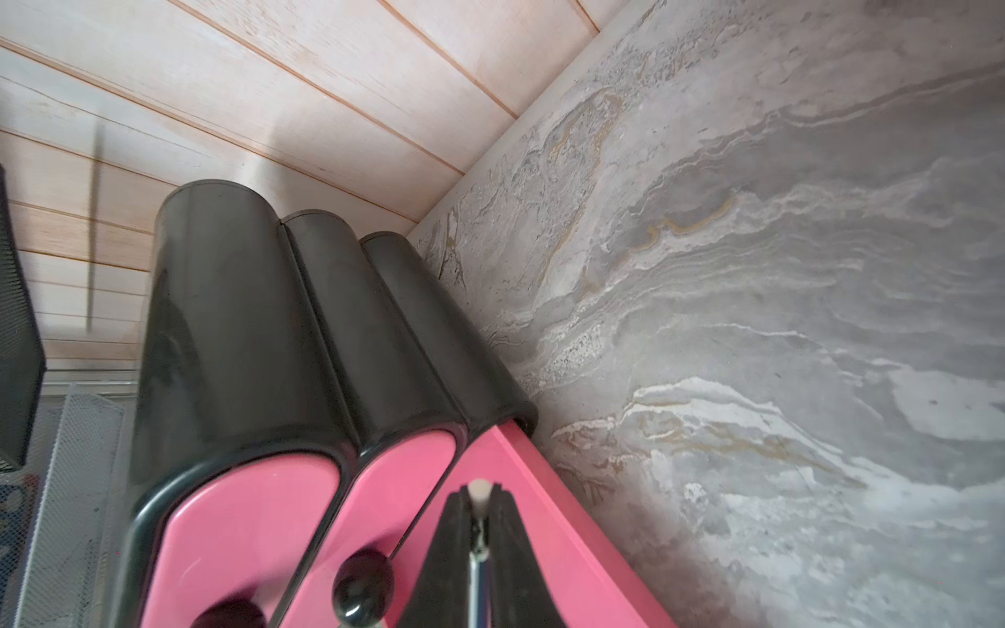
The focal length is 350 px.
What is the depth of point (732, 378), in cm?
15.6
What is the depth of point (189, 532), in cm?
10.9
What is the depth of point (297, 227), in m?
0.246
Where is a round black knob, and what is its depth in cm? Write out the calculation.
Pixel: (364, 579)
Opposite edges: (333, 588), (393, 588)
Span in pixels = 393 - 333 = 60 px
Physical span: about 2.9 cm
Distance from the camera = focal length * physical span / span in pixels = 350 * 2.9 / 60 = 16.9 cm
